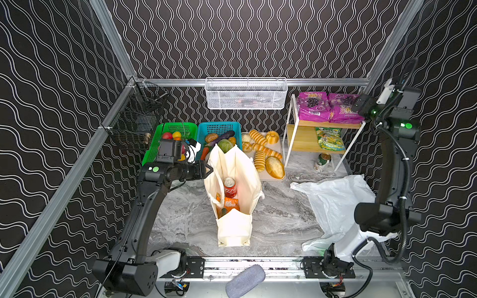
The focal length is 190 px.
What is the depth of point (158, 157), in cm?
54.0
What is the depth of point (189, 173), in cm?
60.9
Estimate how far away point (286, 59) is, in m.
0.892
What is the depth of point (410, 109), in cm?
50.6
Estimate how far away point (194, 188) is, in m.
0.994
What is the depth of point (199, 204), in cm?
93.8
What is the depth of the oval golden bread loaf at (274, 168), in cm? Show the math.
Actual size ≈ 14.1 cm
Endpoints: (269, 156), (280, 179)
Size in the image = sqrt((280 - 269)^2 + (179 - 156)^2) = 25 px
Depth = focal length * actual size / size in the image = 190 * 14.1 / 25 = 107.2 cm
